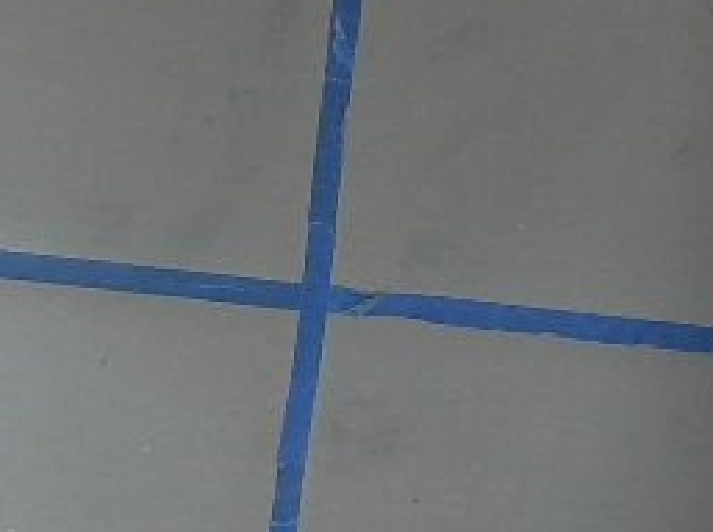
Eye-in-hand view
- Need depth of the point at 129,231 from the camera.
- 18 in
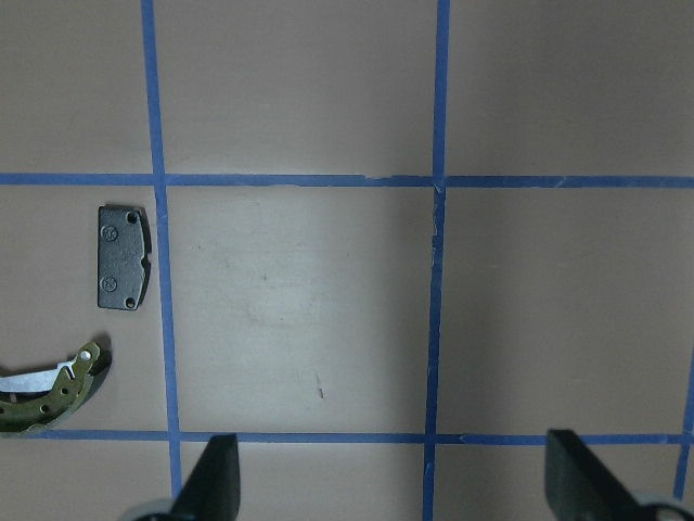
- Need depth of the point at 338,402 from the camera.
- 18 in
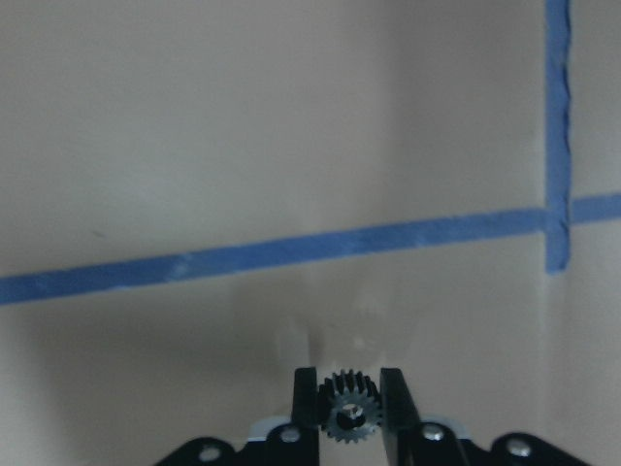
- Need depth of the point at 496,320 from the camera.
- 7 in
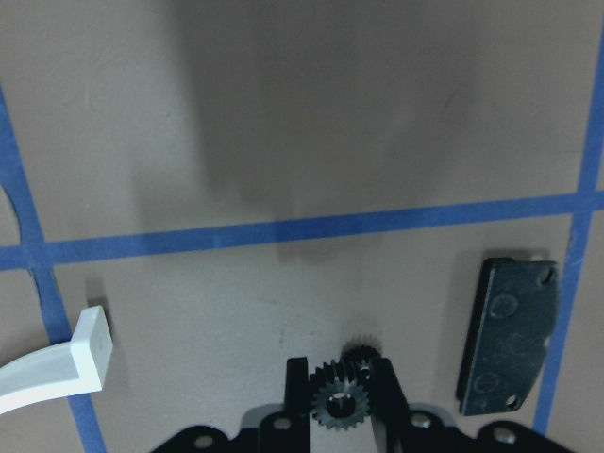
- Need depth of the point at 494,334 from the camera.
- 8 in
